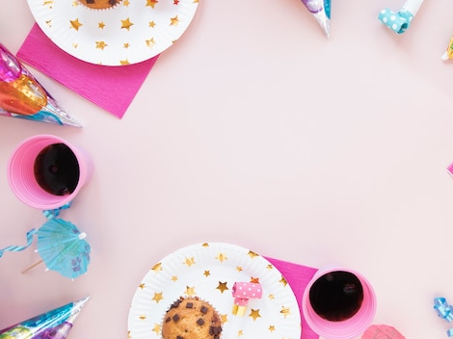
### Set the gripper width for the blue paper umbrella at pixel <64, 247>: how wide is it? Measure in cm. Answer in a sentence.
Width-wise, the blue paper umbrella at pixel <64, 247> comes in at 6.3 cm.

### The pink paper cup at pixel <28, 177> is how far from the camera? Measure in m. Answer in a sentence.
In this image, the depth of the pink paper cup at pixel <28, 177> is roughly 0.743 m.

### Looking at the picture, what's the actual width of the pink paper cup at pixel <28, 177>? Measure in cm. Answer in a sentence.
To fit around the pink paper cup at pixel <28, 177>, the fingers should spread 7.4 cm.

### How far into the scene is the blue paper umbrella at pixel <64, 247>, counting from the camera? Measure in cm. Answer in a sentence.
The estimated depth of the blue paper umbrella at pixel <64, 247> from the camera is 74.8 cm.

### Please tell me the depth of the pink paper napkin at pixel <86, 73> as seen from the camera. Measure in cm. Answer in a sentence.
In camera coordinates, the pink paper napkin at pixel <86, 73> has a depth of 77.5 cm.

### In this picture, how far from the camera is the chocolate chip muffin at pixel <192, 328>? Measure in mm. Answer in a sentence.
In this image, the depth of the chocolate chip muffin at pixel <192, 328> is roughly 743 mm.

